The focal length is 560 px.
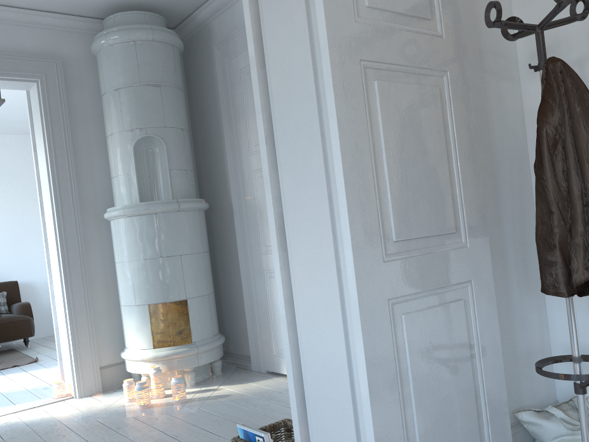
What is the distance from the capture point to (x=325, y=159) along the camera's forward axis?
1.70 metres

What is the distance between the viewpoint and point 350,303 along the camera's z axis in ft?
5.47

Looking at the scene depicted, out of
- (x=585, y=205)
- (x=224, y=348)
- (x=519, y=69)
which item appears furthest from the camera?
(x=224, y=348)

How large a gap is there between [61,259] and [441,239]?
122 inches

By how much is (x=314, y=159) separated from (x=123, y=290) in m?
2.74

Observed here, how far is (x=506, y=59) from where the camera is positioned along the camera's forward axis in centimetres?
234

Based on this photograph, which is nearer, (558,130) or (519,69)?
(558,130)

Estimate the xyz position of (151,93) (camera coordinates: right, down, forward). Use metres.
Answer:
(-1.02, -0.91, 4.04)

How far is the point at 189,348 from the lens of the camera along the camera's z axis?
3.93 meters

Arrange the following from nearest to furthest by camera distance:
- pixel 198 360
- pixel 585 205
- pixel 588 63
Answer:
pixel 585 205 < pixel 588 63 < pixel 198 360

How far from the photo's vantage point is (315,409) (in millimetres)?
1815

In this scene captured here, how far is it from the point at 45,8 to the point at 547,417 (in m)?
4.04

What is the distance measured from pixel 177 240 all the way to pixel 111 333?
0.96m

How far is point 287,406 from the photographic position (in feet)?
10.8

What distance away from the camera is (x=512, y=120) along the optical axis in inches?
91.5

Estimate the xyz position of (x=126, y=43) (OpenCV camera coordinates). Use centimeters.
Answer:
(-119, -126, 402)

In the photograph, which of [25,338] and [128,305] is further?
[25,338]

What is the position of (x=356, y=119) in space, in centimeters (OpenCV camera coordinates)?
(18, -30, 166)

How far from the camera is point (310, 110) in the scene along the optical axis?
1721 millimetres

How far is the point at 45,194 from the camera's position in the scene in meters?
4.17

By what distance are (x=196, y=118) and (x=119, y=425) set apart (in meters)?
2.56

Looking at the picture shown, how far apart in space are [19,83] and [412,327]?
357 centimetres

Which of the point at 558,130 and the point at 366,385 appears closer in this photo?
the point at 366,385
